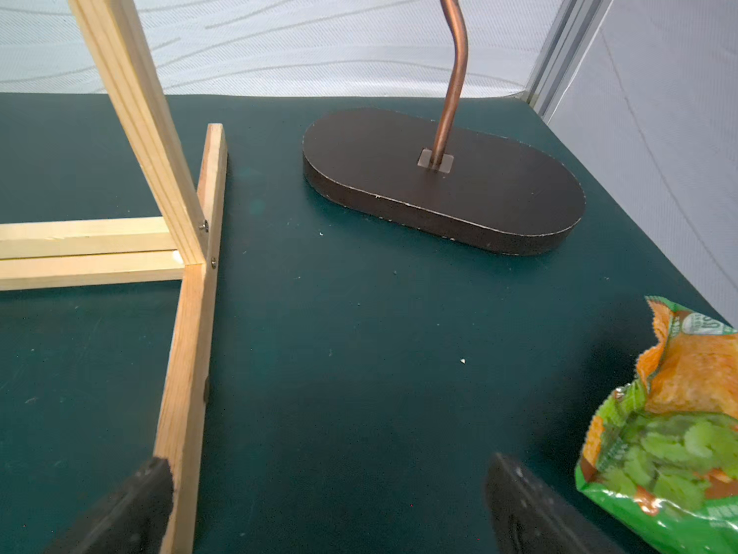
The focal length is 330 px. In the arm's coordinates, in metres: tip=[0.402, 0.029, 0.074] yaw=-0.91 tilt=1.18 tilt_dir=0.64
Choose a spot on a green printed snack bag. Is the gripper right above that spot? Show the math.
Green printed snack bag: pixel (684, 457)
Going straight down, the gripper lands at: (314, 521)
Offset right in the picture ≈ 0.139 m
Offset up in the picture ≈ 0.016 m
Picture right, in the arm's axes = (cos(yaw), sin(yaw)) = (cos(-0.91), sin(-0.91)) = (0.614, -0.790)
Picture up, in the arm's axes = (-sin(yaw), cos(yaw)) = (0.790, 0.614)
Move = offset right × picture right + offset up × picture up = 0.139 × (0.614, -0.790) + 0.016 × (0.790, 0.614) = (0.098, -0.100) m
New position = tip + move = (0.402, 0.029) + (0.098, -0.100) = (0.500, -0.071) m
Length of the move = √(0.098² + (-0.100)²) = 0.140 m
Lined up (within 0.02 m)? 0.140 ≥ 0.02, so no
